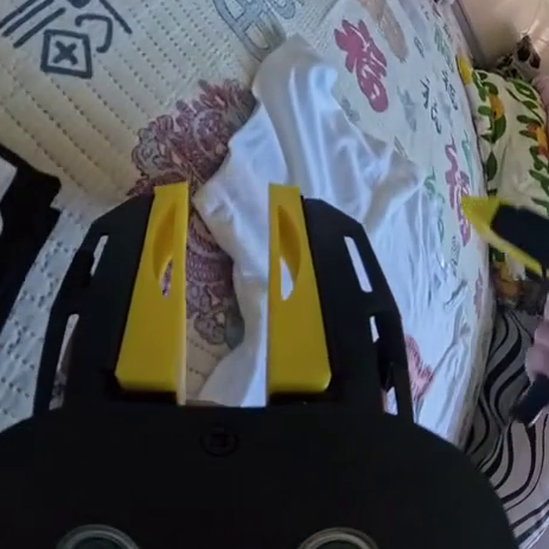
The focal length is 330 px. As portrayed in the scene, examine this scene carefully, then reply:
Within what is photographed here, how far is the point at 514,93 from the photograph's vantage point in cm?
120.2

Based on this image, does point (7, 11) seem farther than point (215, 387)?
No

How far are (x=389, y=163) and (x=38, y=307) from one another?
0.424 m

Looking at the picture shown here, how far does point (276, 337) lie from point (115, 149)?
15.6 centimetres

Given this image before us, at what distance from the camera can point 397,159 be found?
442 millimetres

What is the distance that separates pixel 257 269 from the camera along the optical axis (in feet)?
0.806

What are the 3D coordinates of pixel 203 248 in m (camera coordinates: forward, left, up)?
(0.218, 0.047, 0.016)

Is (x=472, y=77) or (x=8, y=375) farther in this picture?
(x=472, y=77)

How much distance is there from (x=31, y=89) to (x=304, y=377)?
0.187 metres

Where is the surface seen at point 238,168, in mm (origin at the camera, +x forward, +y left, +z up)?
(233, 25, 76)

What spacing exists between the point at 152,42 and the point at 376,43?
42.5 cm

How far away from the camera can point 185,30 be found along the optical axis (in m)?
0.196

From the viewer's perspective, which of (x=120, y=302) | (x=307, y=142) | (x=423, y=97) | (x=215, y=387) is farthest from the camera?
(x=423, y=97)

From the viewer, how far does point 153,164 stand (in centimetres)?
18.8

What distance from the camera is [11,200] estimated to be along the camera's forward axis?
0.109 meters

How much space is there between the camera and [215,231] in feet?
0.736

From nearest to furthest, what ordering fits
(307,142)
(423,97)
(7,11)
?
(7,11), (307,142), (423,97)

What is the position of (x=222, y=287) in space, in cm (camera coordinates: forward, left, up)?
(23.0, 3.5, -0.9)

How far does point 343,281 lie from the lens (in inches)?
3.48

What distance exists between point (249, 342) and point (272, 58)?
0.246 meters

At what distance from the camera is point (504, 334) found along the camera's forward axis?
1164mm

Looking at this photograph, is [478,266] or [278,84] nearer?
[278,84]

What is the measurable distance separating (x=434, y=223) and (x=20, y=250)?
588 millimetres
